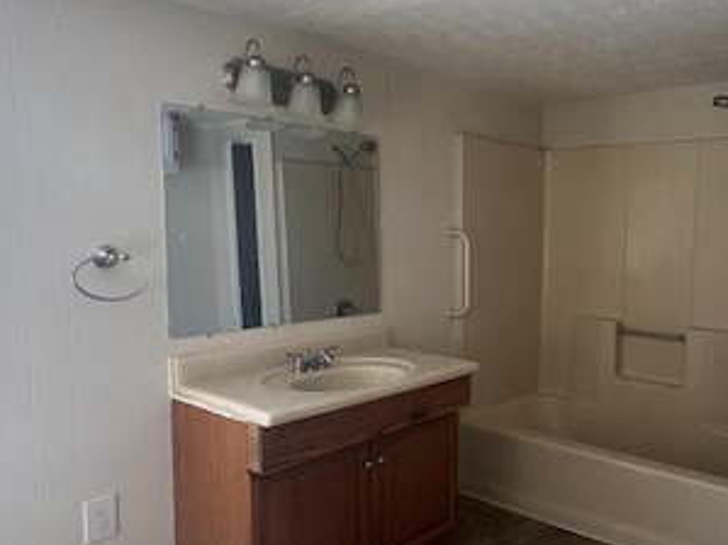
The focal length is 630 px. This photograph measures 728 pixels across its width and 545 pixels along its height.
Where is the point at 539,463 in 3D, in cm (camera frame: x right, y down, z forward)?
(84, 90, 283)

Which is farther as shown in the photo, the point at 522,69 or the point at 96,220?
the point at 522,69

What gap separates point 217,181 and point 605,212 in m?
2.12

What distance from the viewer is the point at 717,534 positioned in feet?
7.27

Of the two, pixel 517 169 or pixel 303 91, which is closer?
pixel 303 91

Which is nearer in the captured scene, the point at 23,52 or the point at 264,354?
the point at 23,52

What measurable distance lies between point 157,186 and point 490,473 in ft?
6.54

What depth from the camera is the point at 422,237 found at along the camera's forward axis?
3.01m

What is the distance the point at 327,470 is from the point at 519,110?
2.26 meters

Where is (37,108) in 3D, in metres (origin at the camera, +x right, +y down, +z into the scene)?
(-0.86, -0.45, 2.01)

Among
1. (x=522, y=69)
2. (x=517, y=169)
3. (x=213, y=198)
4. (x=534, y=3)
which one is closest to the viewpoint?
(x=534, y=3)

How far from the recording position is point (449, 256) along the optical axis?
3.13m

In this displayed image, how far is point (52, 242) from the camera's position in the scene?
2.04 m

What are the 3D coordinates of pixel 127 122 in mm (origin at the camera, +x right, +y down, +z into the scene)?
(-685, -459, 2167)

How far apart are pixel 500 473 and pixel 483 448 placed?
148 mm

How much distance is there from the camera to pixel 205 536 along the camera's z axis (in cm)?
215

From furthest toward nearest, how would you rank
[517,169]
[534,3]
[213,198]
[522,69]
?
[517,169], [522,69], [213,198], [534,3]

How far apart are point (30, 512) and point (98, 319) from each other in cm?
57

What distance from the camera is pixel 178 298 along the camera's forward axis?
2289 mm

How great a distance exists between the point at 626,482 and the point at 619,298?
1200 millimetres

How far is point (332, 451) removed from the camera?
2091mm

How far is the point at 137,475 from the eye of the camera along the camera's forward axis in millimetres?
2222

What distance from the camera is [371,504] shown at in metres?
2.23
